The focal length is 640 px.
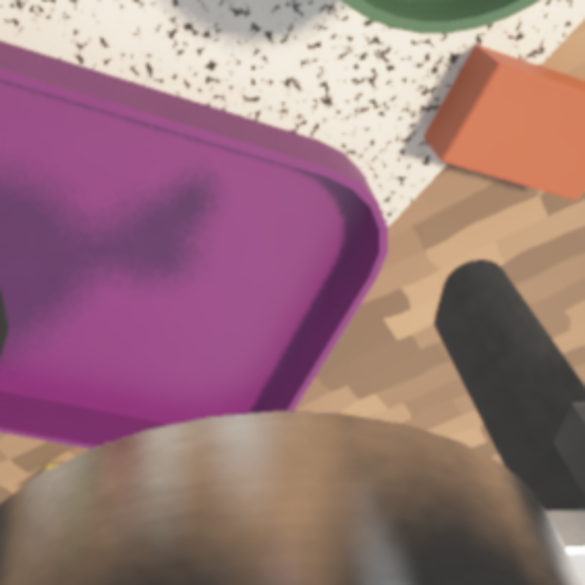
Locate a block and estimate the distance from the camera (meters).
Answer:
[527,123], 0.244 meters

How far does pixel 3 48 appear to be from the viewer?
20.7 centimetres

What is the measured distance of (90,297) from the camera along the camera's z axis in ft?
0.944

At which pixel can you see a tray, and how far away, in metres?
(65, 225), 0.261 metres

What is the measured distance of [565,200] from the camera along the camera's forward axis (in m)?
0.300

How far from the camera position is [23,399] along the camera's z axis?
320 mm

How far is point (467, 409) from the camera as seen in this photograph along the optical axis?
384mm

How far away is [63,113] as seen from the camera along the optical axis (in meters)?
0.229

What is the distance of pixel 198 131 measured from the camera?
0.221 metres

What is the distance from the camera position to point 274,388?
34.2 centimetres
